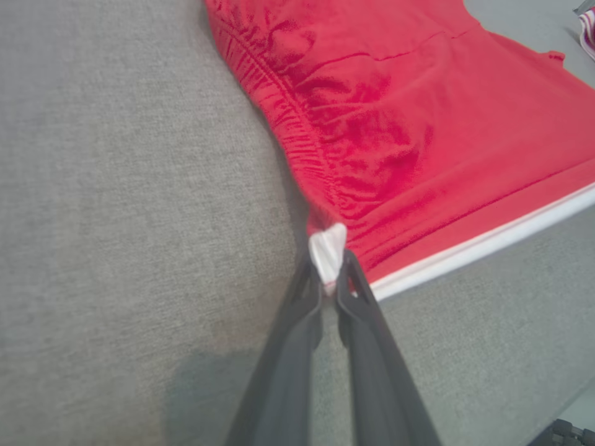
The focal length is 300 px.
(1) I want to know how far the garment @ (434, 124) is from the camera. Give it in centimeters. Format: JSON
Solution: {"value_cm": 18.1}
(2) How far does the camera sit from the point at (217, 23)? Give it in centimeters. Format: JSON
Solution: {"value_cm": 16.4}
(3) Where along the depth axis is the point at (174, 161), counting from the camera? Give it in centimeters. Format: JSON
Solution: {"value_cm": 13.6}
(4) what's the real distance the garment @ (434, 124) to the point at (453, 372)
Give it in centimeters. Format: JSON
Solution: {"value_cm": 14.3}
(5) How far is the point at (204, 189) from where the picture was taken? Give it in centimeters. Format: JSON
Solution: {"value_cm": 13.5}
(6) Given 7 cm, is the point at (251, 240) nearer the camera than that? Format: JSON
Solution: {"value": false}
